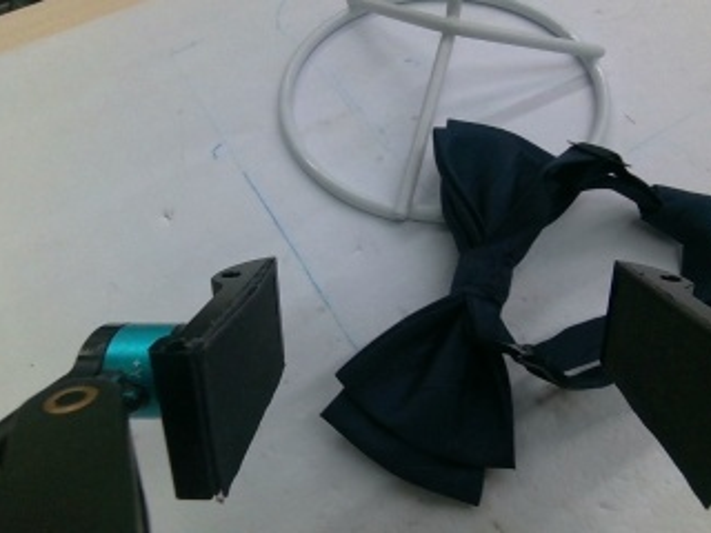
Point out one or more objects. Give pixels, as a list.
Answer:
- navy bow tie (467, 367)

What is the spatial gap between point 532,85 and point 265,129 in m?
0.115

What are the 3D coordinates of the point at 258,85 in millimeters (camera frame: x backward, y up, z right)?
(-216, 80, -42)

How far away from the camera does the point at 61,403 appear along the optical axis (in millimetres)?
65

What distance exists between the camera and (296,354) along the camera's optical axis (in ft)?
0.509

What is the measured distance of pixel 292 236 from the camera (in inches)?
6.95

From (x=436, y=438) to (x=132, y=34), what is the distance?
0.233 metres

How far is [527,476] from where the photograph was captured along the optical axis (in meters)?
0.131

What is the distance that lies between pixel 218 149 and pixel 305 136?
0.035 meters

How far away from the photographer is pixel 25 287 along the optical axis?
0.580 ft

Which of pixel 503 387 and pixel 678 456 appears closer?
pixel 678 456

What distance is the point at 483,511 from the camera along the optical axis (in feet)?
0.420

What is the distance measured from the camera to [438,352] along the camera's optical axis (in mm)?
135

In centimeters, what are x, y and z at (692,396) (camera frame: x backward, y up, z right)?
(-7.2, -2.1, 5.4)

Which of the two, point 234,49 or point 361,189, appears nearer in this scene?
point 361,189

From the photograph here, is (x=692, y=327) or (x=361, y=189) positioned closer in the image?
(x=692, y=327)

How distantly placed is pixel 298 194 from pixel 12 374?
0.359ft

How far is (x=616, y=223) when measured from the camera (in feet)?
0.546
